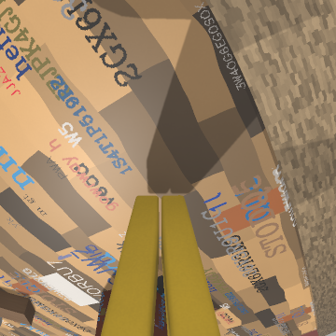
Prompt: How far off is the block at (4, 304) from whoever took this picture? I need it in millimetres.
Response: 185 mm

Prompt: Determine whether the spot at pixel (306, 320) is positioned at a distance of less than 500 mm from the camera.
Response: yes

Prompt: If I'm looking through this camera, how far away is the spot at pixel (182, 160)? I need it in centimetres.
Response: 11.8 cm

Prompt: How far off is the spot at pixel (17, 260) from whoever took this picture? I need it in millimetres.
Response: 164 mm

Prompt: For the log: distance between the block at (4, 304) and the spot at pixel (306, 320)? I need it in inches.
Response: 12.6 in

